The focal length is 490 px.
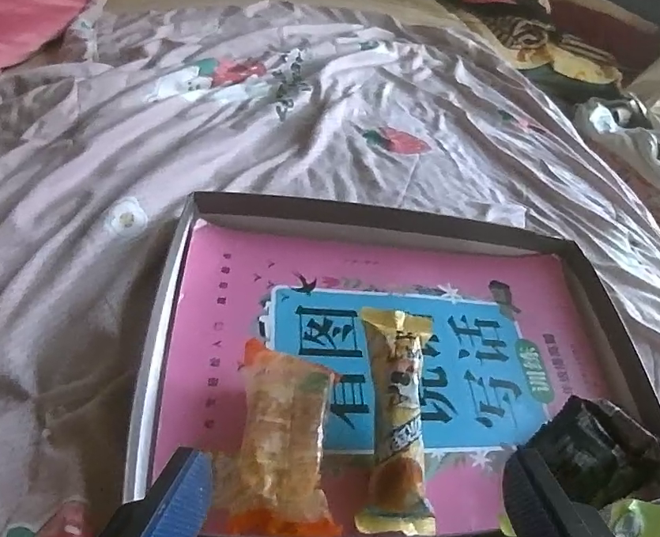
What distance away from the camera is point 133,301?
26.6 cm

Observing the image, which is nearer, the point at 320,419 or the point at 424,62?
the point at 320,419

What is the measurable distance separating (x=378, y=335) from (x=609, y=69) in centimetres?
170.4

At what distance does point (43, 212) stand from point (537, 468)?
0.34 metres

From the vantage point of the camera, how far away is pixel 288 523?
0.18 m

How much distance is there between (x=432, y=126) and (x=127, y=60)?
0.40m

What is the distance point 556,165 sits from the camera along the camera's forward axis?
21.84 inches

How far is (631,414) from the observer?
0.27 m

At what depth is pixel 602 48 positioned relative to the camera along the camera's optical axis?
1.44m

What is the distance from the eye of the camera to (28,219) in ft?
0.97

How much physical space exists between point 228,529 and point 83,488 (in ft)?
0.24

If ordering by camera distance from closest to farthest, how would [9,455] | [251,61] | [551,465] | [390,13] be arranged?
[9,455]
[551,465]
[251,61]
[390,13]

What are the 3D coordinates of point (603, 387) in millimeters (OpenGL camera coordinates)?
(187, -78, -290)

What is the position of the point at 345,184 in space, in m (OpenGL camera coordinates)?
(0.013, 0.075, -0.433)

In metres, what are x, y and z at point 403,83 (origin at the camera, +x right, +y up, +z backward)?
(0.100, 0.266, -0.657)

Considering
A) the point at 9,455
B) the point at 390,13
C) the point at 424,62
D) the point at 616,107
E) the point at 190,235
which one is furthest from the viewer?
the point at 616,107

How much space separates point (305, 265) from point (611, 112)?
148.7 cm

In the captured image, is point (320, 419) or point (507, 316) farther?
point (507, 316)

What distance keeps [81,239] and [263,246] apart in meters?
0.12

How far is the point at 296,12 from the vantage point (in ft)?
2.66

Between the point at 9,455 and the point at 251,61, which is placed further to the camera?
the point at 251,61

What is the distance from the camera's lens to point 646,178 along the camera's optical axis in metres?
1.14

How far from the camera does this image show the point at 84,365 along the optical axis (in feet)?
0.78
